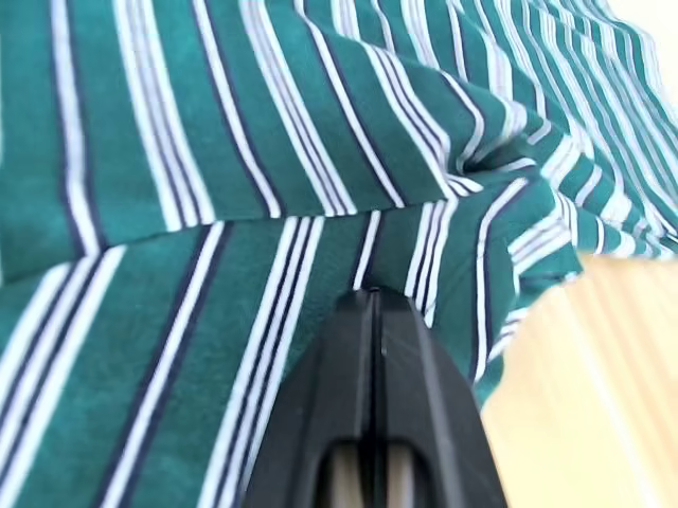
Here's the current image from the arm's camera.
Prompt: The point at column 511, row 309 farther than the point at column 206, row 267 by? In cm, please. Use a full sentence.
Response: From the camera, the point at column 511, row 309 is more distant than the point at column 206, row 267 by 3.0 centimetres.

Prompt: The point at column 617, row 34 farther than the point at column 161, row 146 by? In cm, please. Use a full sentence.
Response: From the camera, the point at column 617, row 34 is more distant than the point at column 161, row 146 by 17.4 centimetres.

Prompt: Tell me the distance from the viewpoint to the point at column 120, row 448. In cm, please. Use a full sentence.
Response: The camera is separated from the point at column 120, row 448 by 7.6 centimetres.

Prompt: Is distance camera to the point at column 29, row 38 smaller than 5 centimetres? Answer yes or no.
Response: No

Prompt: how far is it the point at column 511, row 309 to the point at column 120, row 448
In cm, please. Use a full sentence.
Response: The real-world distance between the point at column 511, row 309 and the point at column 120, row 448 is approximately 12.3 centimetres.

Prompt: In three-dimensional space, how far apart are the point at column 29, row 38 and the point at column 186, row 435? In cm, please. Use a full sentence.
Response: The Euclidean distance from the point at column 29, row 38 to the point at column 186, row 435 measures 11.4 centimetres.

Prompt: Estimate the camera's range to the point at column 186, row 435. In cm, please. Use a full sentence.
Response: The distance between the lens and the point at column 186, row 435 is 8.0 centimetres.

